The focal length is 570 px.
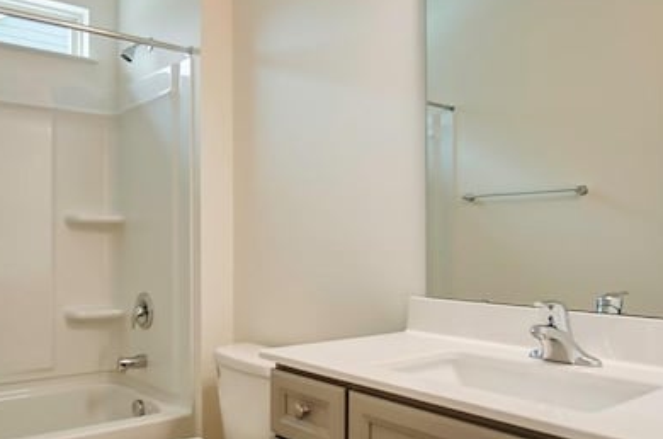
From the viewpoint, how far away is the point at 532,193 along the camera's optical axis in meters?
1.52

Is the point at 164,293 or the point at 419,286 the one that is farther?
the point at 164,293

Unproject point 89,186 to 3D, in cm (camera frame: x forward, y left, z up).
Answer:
(274, 122, 17)

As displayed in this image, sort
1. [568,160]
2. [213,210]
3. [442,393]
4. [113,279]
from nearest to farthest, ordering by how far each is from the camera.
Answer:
1. [442,393]
2. [568,160]
3. [213,210]
4. [113,279]

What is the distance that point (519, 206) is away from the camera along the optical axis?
5.09ft

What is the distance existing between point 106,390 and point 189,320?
76 centimetres

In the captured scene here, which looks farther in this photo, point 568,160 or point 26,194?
point 26,194

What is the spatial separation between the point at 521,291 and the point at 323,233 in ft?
2.24

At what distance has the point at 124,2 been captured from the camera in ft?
9.21

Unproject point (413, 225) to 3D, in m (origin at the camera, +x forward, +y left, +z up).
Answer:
(1.73, -0.23, -0.02)

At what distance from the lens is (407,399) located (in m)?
1.08

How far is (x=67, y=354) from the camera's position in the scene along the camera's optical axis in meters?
2.60

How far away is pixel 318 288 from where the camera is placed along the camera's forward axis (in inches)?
77.9

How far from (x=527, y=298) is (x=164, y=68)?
5.73ft

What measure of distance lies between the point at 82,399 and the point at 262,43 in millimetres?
1828

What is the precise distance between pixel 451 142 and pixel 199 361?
1266mm

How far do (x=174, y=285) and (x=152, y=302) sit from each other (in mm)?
225

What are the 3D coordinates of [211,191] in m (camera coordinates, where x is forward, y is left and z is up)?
(2.27, 0.49, 0.11)

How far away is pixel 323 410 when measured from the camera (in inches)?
48.8

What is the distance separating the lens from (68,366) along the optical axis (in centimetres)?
260

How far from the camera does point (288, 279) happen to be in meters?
2.09

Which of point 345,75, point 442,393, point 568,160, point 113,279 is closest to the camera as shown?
point 442,393
